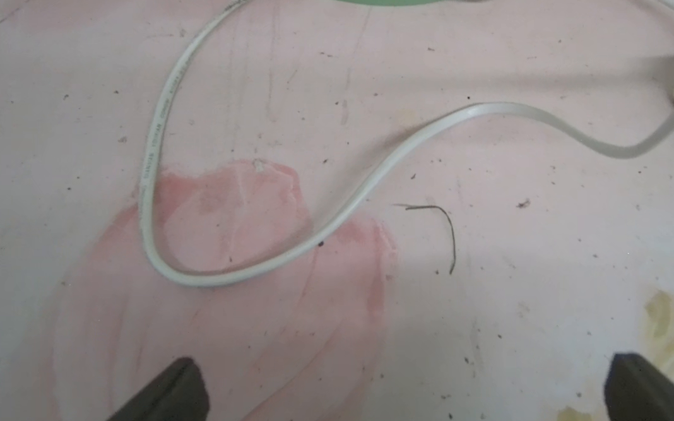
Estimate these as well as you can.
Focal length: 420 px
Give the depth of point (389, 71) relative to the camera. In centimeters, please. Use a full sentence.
Point (389, 71) lies at roughly 20.6 cm from the camera.
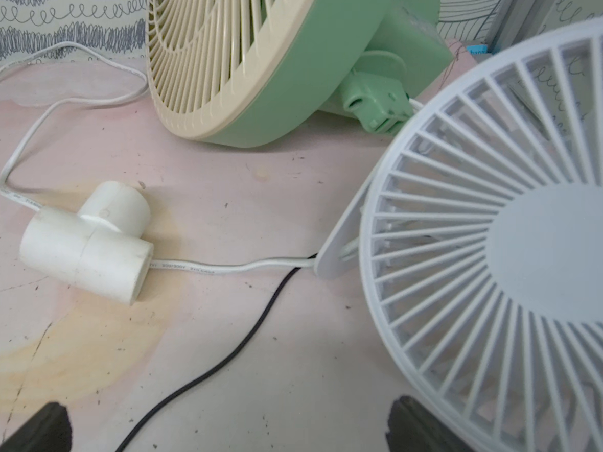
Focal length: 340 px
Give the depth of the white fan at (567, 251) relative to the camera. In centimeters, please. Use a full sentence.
The white fan at (567, 251) lies at roughly 11.8 cm from the camera.
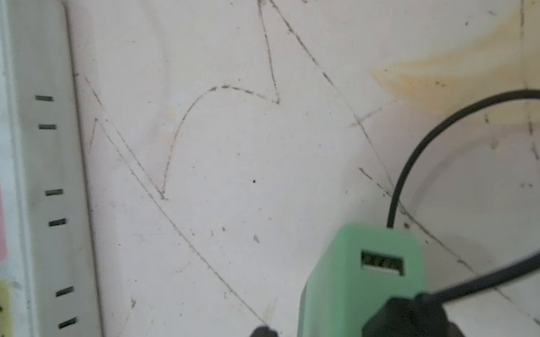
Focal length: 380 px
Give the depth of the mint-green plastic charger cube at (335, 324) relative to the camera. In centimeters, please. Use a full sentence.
The mint-green plastic charger cube at (335, 324) lies at roughly 8.4 cm from the camera.
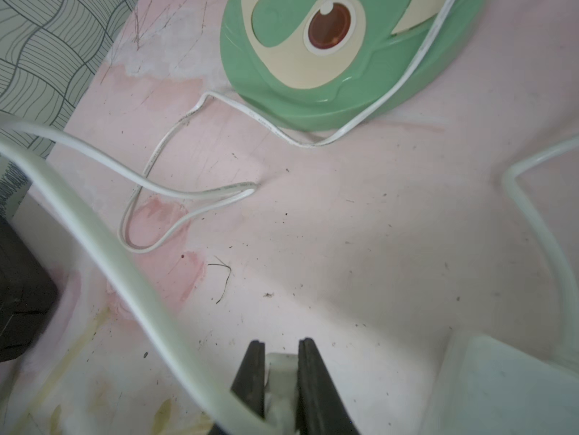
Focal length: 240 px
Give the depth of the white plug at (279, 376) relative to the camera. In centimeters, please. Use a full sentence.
The white plug at (279, 376) lies at roughly 7.6 cm from the camera.
